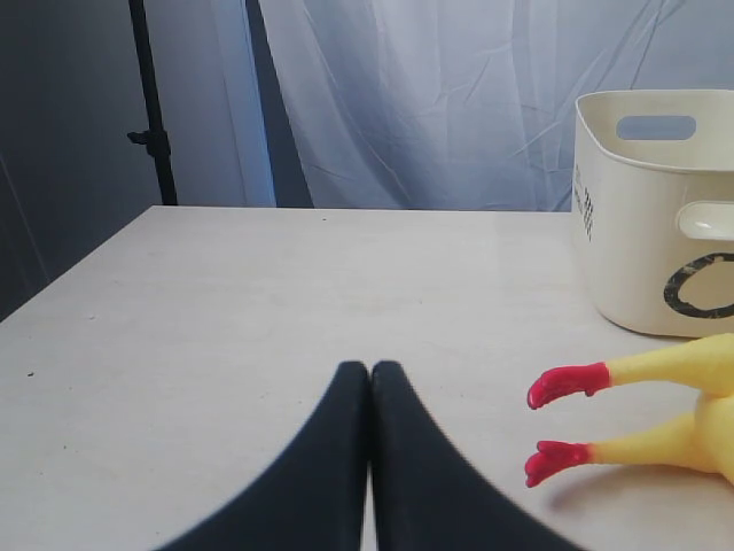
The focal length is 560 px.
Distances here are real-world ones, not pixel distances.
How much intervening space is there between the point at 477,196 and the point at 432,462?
0.82m

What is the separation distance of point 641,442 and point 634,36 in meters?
0.58

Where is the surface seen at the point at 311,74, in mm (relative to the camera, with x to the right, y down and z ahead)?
(-85, -278, 896)

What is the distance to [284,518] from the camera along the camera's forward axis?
6.4 centimetres

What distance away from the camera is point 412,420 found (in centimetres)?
9.0

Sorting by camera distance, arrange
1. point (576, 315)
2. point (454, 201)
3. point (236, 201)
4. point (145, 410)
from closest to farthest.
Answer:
point (145, 410), point (576, 315), point (454, 201), point (236, 201)

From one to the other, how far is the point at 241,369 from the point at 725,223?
0.36m

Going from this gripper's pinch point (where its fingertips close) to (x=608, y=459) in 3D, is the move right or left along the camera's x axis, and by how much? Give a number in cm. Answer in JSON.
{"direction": "right", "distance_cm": 13.8}

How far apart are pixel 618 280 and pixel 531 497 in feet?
0.64

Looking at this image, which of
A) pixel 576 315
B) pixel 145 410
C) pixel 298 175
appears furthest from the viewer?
pixel 298 175

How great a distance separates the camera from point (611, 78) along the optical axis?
75.2 centimetres

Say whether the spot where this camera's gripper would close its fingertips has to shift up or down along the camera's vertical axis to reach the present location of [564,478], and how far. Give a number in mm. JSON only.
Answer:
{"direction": "down", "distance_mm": 104}

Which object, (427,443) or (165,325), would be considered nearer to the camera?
(427,443)

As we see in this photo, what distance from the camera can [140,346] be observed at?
1.590 feet

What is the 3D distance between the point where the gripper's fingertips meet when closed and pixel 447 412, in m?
0.29

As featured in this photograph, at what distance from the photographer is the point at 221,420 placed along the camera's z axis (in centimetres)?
40.0

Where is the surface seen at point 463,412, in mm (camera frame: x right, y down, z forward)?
(68, 113, 392)

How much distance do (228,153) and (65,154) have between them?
0.39 metres

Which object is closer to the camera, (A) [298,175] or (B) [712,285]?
(B) [712,285]

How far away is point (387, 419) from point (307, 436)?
0.53 inches

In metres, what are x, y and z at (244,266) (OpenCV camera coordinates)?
(-0.128, 0.018, 0.599)

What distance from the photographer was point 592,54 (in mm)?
741

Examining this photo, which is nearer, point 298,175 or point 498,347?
point 498,347

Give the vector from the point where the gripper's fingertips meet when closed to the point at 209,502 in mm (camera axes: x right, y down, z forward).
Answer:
(-95, 119, 221)

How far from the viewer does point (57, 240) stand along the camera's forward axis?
1.38 meters

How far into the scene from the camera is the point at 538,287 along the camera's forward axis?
1.741ft

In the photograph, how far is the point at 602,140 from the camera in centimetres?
59.3
